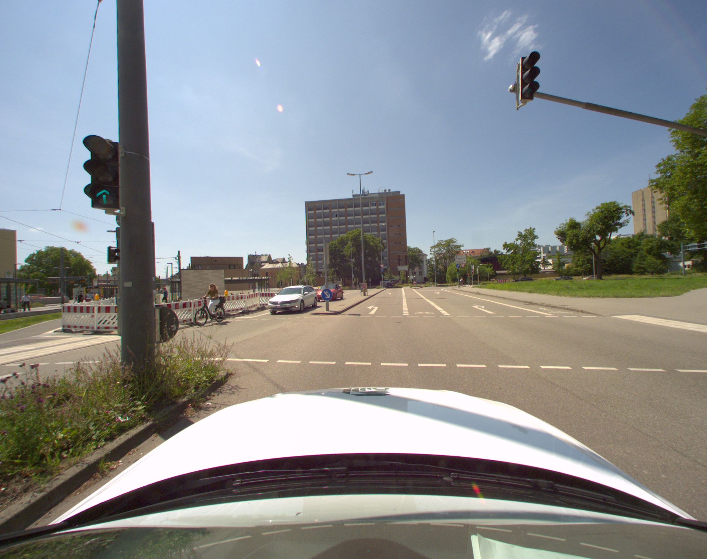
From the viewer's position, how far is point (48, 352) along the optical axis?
8.13 m

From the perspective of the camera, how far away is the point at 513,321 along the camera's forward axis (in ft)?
33.7

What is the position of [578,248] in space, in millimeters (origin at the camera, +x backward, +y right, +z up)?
(-40559, 32565, 4477)

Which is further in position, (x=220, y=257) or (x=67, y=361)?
(x=220, y=257)

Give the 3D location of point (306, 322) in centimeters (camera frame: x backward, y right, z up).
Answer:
(-1123, -183, -166)

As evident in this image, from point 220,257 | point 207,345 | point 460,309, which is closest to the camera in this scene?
point 207,345

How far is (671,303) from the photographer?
12682 millimetres

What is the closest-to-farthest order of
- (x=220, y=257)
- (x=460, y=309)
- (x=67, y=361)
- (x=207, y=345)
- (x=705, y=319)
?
1. (x=207, y=345)
2. (x=67, y=361)
3. (x=705, y=319)
4. (x=460, y=309)
5. (x=220, y=257)

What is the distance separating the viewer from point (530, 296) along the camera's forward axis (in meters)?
20.8

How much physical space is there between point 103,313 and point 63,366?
19.1ft

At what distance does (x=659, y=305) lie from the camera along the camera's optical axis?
1227 cm

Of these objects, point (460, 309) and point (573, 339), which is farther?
point (460, 309)

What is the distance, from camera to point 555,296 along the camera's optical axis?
62.9 feet

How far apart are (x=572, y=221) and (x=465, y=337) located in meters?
46.3

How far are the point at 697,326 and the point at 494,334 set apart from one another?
609 cm

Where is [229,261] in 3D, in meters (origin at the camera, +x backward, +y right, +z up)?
(-56.28, -24.03, 3.41)

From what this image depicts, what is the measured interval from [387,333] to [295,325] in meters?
3.84

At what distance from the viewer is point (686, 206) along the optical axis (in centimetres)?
2264

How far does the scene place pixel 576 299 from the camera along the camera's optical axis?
17.0 metres

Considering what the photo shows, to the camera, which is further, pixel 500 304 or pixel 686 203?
pixel 686 203

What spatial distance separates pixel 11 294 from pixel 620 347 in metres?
41.6

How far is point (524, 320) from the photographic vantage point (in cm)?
1039

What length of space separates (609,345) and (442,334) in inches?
145
